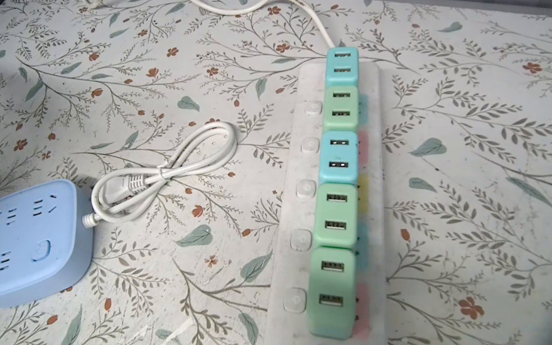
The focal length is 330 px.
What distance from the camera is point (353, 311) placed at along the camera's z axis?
0.175 metres

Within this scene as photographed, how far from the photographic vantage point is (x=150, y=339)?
24.5 cm

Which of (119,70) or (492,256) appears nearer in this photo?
(492,256)

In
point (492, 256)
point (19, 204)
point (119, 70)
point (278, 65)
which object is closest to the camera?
point (492, 256)

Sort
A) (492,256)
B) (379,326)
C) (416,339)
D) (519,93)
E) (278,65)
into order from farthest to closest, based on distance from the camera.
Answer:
1. (278,65)
2. (519,93)
3. (492,256)
4. (416,339)
5. (379,326)

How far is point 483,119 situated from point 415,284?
0.172 meters

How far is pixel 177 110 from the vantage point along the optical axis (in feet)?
1.241

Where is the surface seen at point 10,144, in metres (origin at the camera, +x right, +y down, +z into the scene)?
(-0.320, -0.032, 0.379)

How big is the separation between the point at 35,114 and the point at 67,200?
7.25 inches

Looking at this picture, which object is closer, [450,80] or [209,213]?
[209,213]

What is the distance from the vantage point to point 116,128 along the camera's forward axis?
0.374 metres

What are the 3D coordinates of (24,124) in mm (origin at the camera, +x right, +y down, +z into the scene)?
(-315, -56, 395)

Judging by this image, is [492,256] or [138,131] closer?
[492,256]

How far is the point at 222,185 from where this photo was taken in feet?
1.037

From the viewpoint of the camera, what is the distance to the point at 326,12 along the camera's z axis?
0.441 metres

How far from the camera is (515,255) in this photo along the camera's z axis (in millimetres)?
254

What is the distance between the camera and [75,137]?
1.223 ft

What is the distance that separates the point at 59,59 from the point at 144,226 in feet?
1.030

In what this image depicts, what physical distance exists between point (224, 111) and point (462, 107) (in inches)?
9.51

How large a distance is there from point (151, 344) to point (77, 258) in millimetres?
96

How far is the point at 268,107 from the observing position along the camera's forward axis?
364mm

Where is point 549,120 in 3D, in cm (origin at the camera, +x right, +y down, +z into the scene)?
(24.6, -4.3, 31.6)

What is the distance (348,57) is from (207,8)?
266mm
